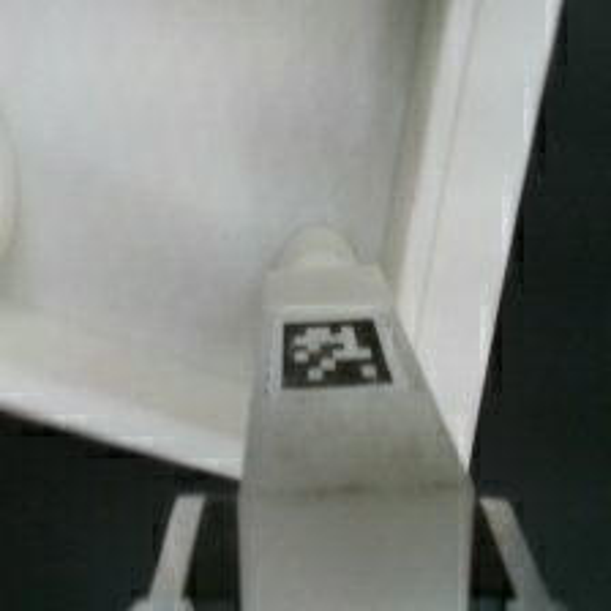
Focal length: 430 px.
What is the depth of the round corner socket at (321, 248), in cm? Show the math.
True size ≈ 2.1 cm
Opposite edges: (285, 248), (347, 248)
Size in the image = 347 - 285 = 62 px
Distance from the camera = focal length * true size / size in the image = 430 * 2.1 / 62 = 14.6 cm
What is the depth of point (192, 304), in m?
0.145
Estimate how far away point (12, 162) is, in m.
0.136
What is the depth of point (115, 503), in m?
0.156
